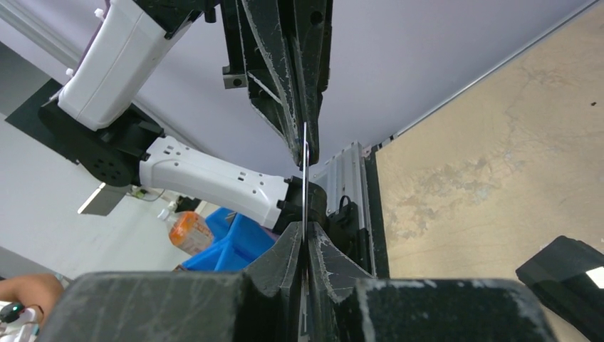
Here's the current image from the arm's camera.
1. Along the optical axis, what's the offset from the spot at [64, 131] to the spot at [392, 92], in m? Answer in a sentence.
The additional distance from the camera to the spot at [392, 92], beyond the spot at [64, 131], is 0.275m.
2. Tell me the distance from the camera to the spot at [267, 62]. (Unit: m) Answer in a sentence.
From the viewpoint of this photo, the spot at [267, 62] is 0.172m away.
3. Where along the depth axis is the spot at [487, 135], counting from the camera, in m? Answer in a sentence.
The camera sees the spot at [487, 135] at a depth of 0.446m.
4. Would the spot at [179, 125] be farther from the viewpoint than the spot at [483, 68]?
yes
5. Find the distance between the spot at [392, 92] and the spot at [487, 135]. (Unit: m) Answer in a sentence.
The straight-line distance between the spot at [392, 92] and the spot at [487, 135] is 0.238m.
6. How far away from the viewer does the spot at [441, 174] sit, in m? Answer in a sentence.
Seen from the camera, the spot at [441, 174] lies at a depth of 0.466m.
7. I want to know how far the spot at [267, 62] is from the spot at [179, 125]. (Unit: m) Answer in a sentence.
The segment joining the spot at [267, 62] and the spot at [179, 125] has a length of 0.622m.
